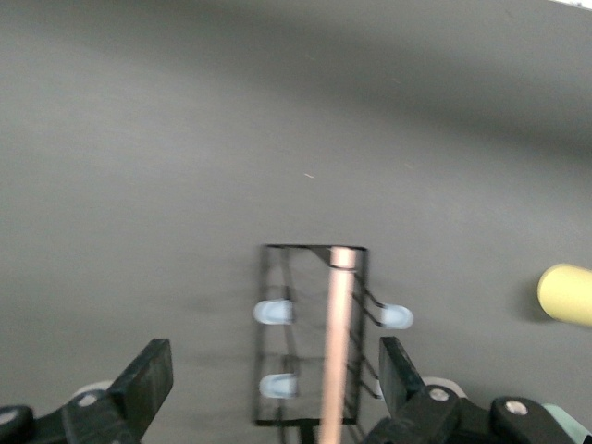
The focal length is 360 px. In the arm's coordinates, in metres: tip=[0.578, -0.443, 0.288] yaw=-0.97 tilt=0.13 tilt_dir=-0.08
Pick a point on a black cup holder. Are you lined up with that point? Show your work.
Black cup holder: at (314, 343)
Spot straight below the gripper: (272, 278)
Error right in the picture ≈ 0.053 m
Error up in the picture ≈ -0.086 m
Picture right, in the arm's axes = (cos(yaw), sin(yaw)) = (cos(-0.97), sin(-0.97)) = (0.565, -0.825)
Picture up, in the arm's axes = (-sin(yaw), cos(yaw)) = (0.825, 0.565)
Move = error right × picture right + error up × picture up = 0.053 × (0.565, -0.825) + (-0.086) × (0.825, 0.565) = (-0.041, -0.092) m
Target = tip + move = (0.578, -0.443) + (-0.041, -0.092) = (0.537, -0.535) m
Distance to move = √((-0.041)² + (-0.092)²) = 0.101 m
Lined up (within 0.02 m)? 0.101 ≥ 0.02, so no
